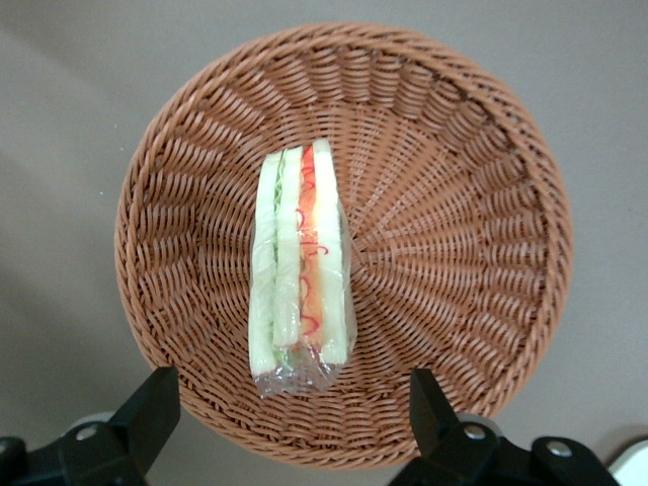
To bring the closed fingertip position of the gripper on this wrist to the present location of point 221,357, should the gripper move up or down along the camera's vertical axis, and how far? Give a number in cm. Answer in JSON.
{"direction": "down", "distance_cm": 3.1}

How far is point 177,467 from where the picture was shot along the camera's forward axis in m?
0.346

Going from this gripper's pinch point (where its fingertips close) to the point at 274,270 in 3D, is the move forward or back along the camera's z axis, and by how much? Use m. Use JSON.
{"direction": "forward", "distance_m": 0.044}

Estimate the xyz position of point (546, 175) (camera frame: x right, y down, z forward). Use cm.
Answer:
(13.1, -4.3, 23.4)

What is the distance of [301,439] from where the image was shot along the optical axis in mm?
284

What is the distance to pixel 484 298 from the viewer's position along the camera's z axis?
0.944 feet

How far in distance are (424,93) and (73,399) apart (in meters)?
0.374

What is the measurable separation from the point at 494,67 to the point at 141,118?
0.262 metres

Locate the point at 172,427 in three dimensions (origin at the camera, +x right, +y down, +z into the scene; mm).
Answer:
(-57, 66, 144)

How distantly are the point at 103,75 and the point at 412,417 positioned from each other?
31.2 cm

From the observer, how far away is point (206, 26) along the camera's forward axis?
282 millimetres

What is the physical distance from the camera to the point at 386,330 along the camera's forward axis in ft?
0.987

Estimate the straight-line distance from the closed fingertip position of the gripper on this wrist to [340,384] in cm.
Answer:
15.9

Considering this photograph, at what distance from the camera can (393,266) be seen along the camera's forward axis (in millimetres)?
290

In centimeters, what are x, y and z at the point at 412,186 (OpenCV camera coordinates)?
(6.1, -4.4, 27.9)

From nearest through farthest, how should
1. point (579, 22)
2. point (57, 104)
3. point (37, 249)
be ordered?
1. point (579, 22)
2. point (57, 104)
3. point (37, 249)

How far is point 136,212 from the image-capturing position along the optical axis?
0.825 feet

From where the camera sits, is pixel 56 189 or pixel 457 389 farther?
pixel 56 189

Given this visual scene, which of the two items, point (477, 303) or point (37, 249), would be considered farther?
point (37, 249)

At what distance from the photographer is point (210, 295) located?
30.3 centimetres

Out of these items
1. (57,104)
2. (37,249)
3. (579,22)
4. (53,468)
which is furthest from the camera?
(37,249)

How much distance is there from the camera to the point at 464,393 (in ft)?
0.896

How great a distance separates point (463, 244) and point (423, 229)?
0.103ft

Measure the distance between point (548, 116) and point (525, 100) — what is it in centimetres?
2.0

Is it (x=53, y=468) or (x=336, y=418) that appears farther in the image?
(x=336, y=418)

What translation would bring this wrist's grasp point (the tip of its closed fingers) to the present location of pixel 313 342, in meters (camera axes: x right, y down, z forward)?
(0.006, -0.007, 0.024)

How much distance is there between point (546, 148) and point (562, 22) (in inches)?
4.41
